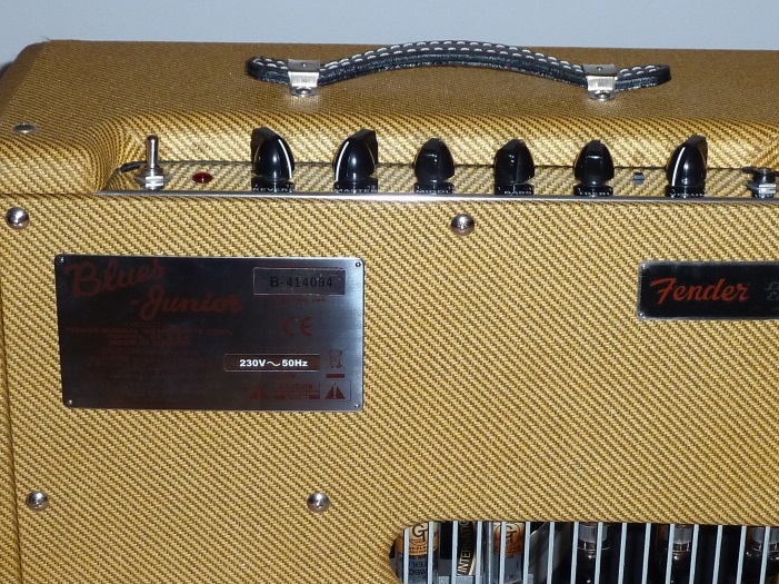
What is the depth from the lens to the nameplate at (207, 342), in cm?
89.9
